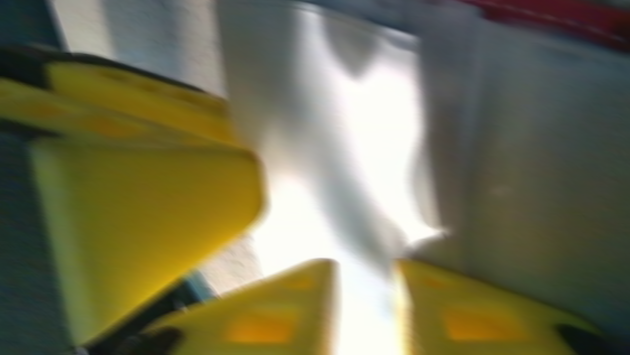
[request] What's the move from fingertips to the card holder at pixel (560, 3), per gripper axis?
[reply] Right by 2.4 cm, up by 6.1 cm and back by 1.2 cm.
